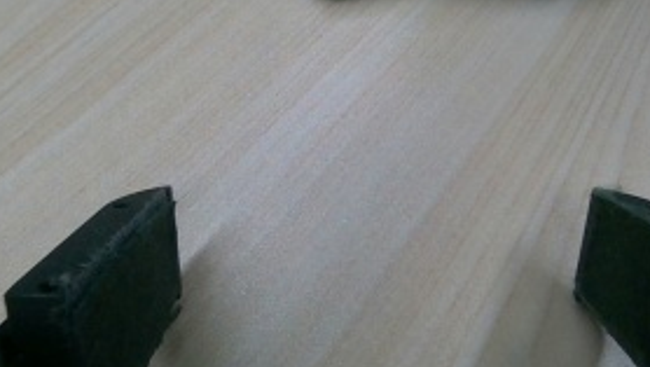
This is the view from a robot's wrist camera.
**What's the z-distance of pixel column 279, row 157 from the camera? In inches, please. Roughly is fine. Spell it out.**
Five inches

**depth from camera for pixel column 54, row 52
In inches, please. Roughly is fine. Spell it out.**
Five inches

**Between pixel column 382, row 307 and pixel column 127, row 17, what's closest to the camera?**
Pixel column 382, row 307

